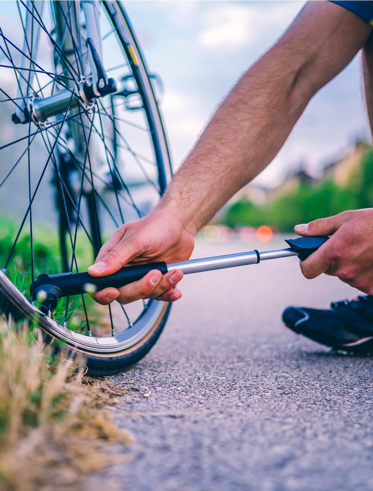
The spoke at pixel [69, 228] is at a depth of 33in.
The black pump grip at pixel [90, 281] is at a depth of 29in.
Point [226, 173] is at a depth of 35in.
Point [110, 279] is at a depth of 29in.
Point [151, 325] is at a depth of 34in.
Point [93, 90] is at a depth of 34in.
The black pump grip at pixel [90, 281] and point [226, 173] sit about 10in from each other.
Point [93, 90] and the spoke at pixel [69, 228] are 7in apart.
